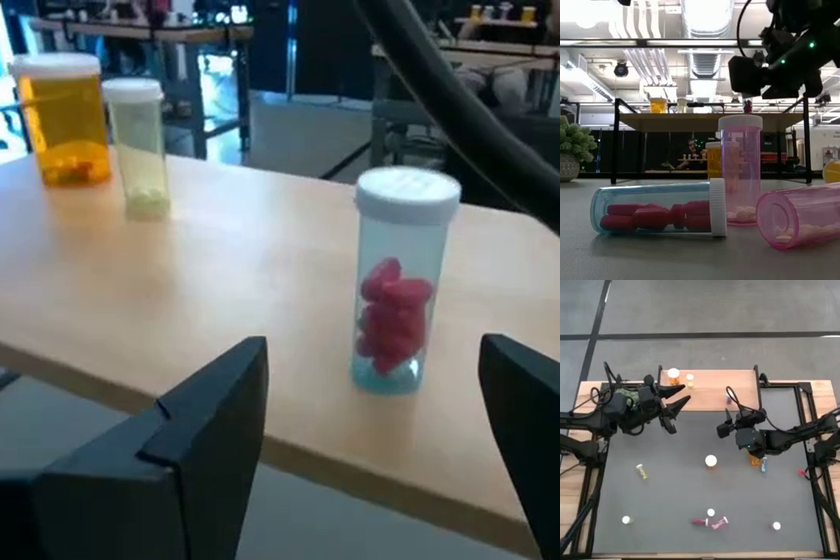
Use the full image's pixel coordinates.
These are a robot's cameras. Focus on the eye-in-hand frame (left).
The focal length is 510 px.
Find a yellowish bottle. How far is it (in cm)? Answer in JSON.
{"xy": [137, 147], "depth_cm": 24.4}
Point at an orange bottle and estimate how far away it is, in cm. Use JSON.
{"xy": [62, 118], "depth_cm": 26.7}
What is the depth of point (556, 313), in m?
0.193
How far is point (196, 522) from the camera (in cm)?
6.4
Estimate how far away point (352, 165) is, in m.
3.534
